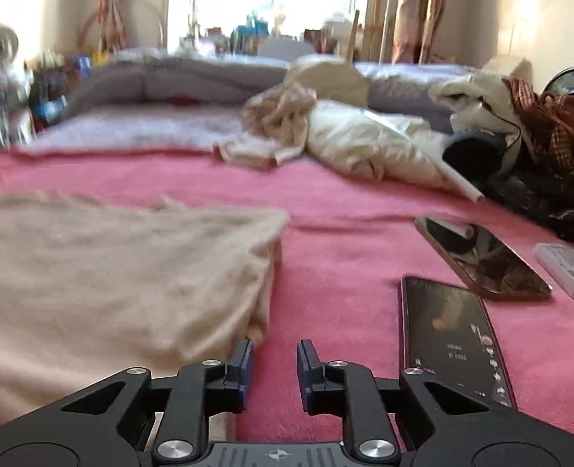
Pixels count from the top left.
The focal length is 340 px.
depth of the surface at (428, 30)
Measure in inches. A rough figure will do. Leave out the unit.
73
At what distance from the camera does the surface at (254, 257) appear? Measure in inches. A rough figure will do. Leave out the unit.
9
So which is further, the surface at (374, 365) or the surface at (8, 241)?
surface at (8, 241)
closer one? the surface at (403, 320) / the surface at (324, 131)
surface at (403, 320)
